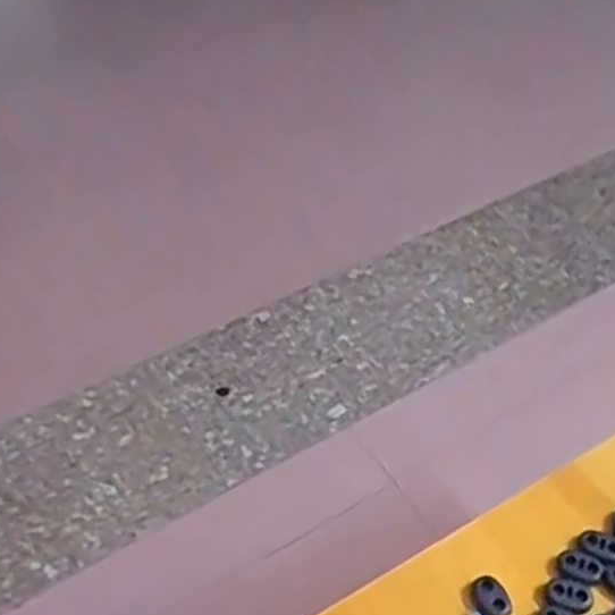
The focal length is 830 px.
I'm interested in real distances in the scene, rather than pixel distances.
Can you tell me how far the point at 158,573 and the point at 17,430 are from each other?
0.28m

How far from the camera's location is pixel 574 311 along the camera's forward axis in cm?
120.2

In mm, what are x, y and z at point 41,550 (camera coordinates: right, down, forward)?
(-301, 275, 951)

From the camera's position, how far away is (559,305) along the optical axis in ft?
3.98

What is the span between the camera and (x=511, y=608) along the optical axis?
37.6cm

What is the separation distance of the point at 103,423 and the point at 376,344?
38.2cm

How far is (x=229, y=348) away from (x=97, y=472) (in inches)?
10.05

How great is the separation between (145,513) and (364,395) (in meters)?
0.31

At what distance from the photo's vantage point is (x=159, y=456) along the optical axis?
40.74 inches

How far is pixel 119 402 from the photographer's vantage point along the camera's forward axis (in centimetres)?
109.7

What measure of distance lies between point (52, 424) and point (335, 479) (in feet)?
1.20

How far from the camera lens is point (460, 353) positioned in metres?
1.15

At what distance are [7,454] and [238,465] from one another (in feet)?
0.94

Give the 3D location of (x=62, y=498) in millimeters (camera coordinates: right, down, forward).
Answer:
(-290, 227, 998)

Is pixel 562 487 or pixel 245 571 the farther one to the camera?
pixel 245 571

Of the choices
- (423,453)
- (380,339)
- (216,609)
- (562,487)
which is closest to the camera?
(562,487)

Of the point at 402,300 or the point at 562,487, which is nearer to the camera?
the point at 562,487

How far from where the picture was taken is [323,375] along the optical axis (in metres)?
1.12

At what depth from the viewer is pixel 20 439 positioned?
1.05 meters

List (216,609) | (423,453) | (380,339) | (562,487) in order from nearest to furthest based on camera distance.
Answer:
(562,487) → (216,609) → (423,453) → (380,339)

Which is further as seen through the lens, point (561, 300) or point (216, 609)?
point (561, 300)

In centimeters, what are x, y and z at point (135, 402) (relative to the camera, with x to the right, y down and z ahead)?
(-22.5, 12.4, 110.1)

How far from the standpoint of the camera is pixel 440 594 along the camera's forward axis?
0.38 meters
